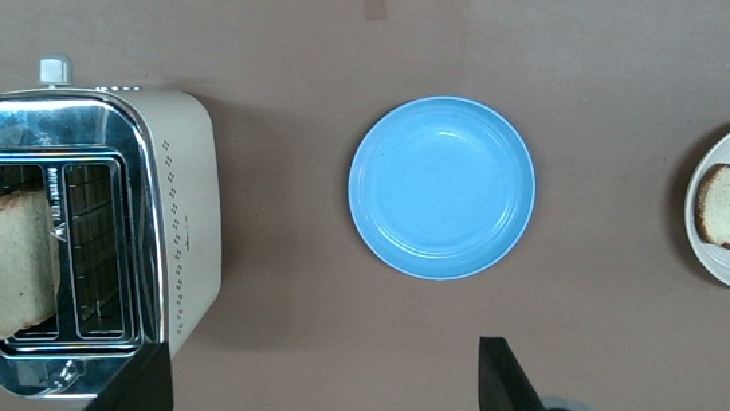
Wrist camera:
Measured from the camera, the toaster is 38.8cm away.
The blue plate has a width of 19.7cm.
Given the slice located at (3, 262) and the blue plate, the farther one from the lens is the blue plate.
